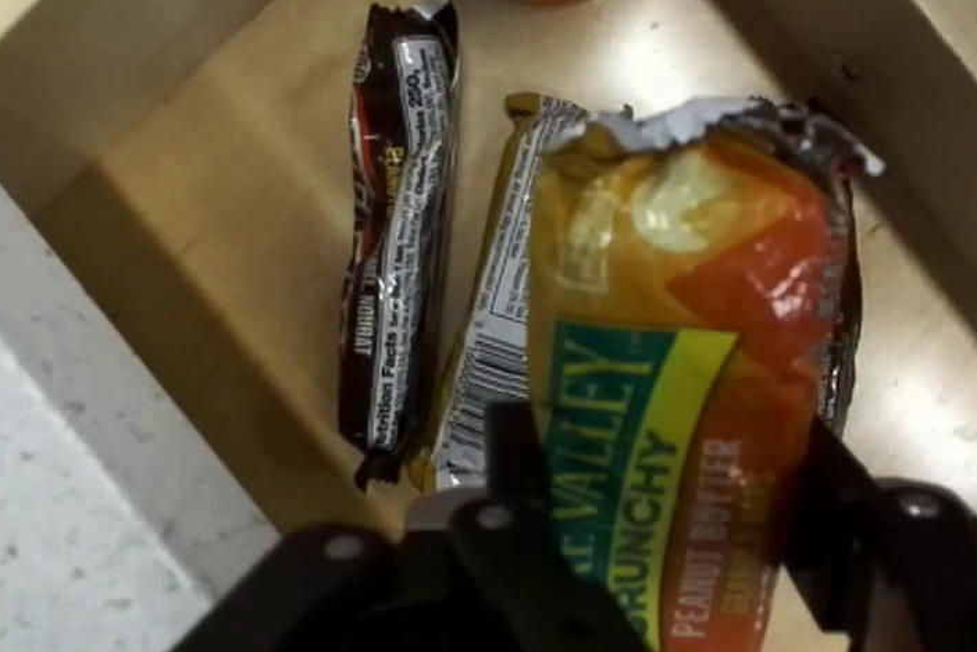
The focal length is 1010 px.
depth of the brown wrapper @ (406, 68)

27 cm

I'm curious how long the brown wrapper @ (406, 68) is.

13 cm

